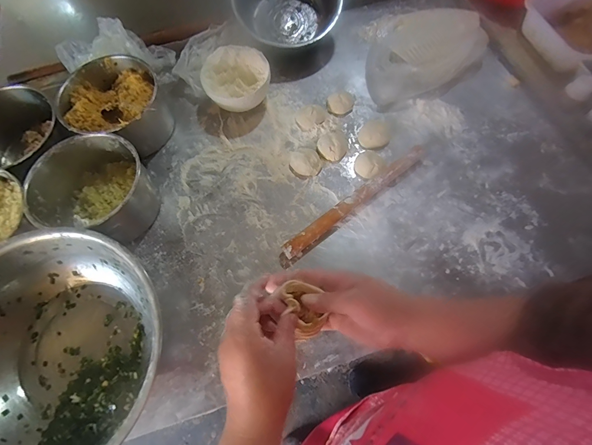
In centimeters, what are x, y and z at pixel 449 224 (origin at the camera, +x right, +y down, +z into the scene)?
(31.5, 0.4, 64.0)

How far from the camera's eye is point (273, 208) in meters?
0.674

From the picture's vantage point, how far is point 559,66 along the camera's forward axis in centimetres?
79.1

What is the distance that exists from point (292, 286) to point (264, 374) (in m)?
0.098

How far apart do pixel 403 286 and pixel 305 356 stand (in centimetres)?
22.5

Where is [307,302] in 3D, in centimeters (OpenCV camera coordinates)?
(1.2, 8.1, 31.7)

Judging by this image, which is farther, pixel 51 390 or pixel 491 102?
pixel 491 102

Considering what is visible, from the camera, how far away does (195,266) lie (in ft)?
2.074

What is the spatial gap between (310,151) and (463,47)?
47.6 cm

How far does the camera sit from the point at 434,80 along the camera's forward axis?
76.2cm

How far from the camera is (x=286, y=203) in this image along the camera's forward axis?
26.65 inches

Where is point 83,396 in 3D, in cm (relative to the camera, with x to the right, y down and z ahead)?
(-35.2, 28.8, 51.8)

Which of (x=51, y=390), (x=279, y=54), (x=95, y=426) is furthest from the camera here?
(x=279, y=54)

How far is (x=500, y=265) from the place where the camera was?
60.1 centimetres

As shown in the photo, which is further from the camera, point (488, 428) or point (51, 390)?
point (51, 390)

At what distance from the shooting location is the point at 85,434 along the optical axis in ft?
1.611

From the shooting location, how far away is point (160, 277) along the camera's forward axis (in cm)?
63.0

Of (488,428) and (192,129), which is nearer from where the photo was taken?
(488,428)

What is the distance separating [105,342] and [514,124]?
3.242 feet

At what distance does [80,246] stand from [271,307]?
16.98 inches

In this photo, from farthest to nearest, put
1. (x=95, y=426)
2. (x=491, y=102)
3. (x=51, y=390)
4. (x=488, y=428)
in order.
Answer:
(x=491, y=102), (x=51, y=390), (x=95, y=426), (x=488, y=428)

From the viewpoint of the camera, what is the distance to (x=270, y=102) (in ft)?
2.537

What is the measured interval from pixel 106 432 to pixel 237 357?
378 mm
